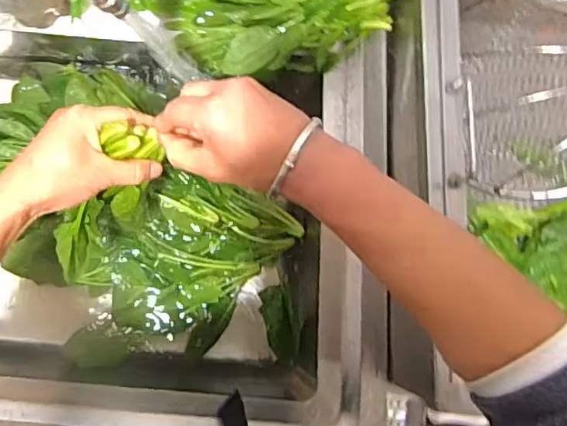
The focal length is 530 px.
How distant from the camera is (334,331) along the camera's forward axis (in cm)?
64.5

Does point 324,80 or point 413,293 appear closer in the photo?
point 413,293

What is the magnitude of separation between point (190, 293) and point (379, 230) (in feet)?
1.376

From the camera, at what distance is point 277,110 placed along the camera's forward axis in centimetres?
35.5

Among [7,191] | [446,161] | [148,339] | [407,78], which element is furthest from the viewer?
[148,339]

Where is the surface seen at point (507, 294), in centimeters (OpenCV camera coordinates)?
(12.5, 4.4, 34.9)

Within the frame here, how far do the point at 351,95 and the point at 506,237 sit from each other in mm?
254

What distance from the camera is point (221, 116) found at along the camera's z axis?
33.6 centimetres

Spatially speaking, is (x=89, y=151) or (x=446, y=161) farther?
(x=446, y=161)

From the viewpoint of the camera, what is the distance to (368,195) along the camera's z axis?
351 millimetres

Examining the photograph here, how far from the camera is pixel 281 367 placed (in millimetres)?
720

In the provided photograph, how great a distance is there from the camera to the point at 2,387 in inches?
22.49

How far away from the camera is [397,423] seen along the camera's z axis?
1.388 metres

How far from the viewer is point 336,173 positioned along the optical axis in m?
0.352

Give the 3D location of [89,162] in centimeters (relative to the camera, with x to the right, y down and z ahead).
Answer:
(-14.5, -3.7, 37.3)

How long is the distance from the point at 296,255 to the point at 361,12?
12.75 inches

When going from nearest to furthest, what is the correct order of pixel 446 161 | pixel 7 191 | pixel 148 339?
pixel 7 191, pixel 446 161, pixel 148 339

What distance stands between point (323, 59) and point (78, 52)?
33.9 centimetres

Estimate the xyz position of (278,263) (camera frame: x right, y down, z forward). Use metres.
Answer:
(-0.012, 0.065, 0.756)

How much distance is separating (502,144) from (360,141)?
15.0 centimetres

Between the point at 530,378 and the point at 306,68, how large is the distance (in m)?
0.420

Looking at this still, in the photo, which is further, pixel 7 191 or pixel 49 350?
pixel 49 350

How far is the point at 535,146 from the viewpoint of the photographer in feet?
2.080
